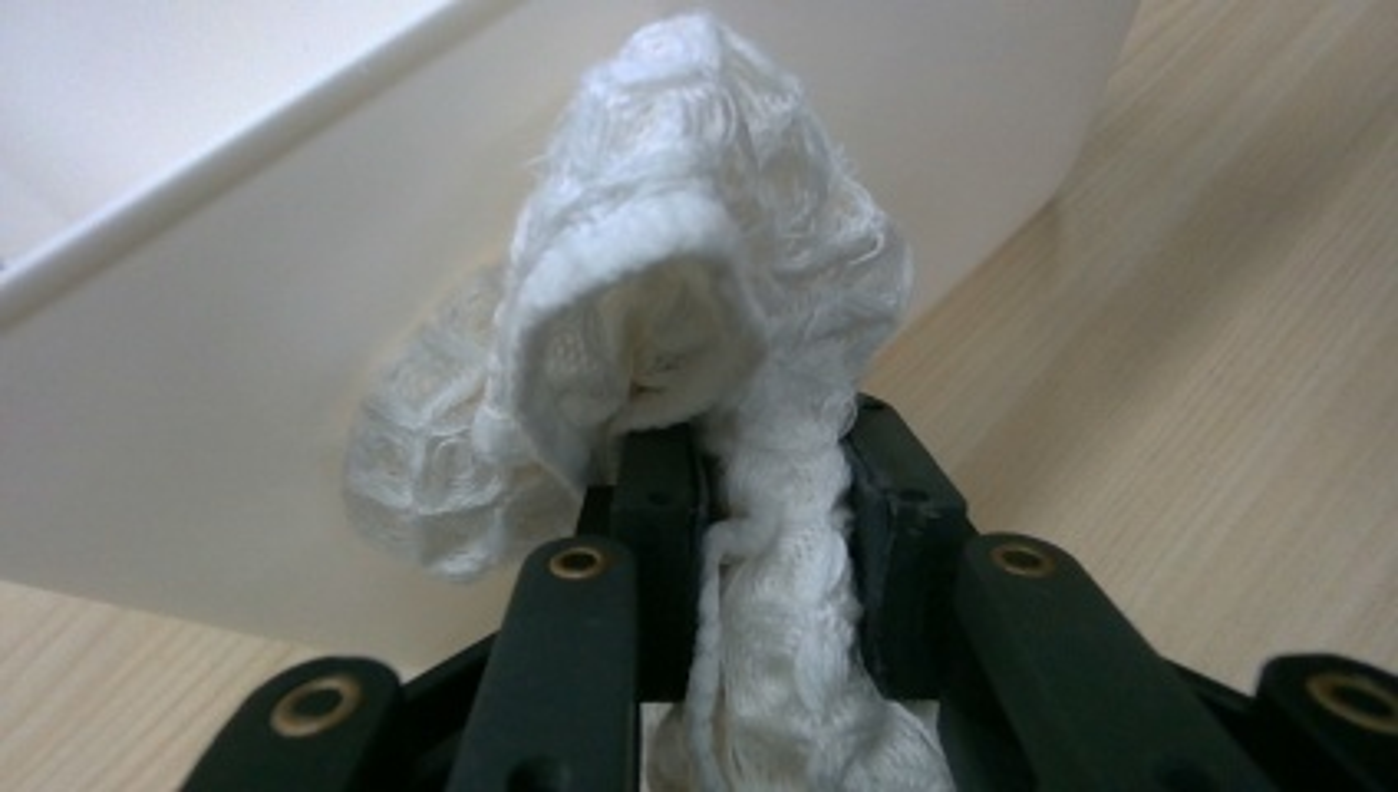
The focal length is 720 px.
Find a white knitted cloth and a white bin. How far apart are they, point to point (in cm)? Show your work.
White knitted cloth: at (690, 301), depth ≈ 7.9 cm
White bin: at (255, 338), depth ≈ 7.7 cm
Offset across the image ≈ 4.7 cm
Depth offset = 7.9 − 7.7 = 0.2 cm
Distance = √(offset across the image² + depth offset²) = √(4.7² + 0.2²) = 4.7 cm
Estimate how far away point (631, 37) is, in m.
0.08
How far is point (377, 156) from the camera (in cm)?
7.4
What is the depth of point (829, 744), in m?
0.07
